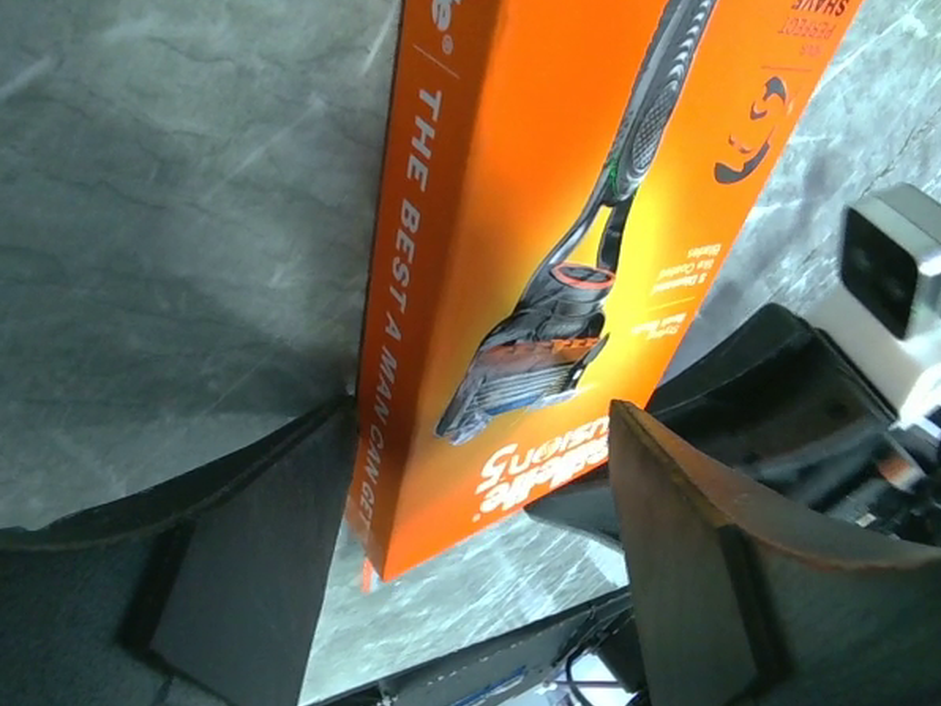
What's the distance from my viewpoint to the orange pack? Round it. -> 10 centimeters
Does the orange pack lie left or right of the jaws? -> right
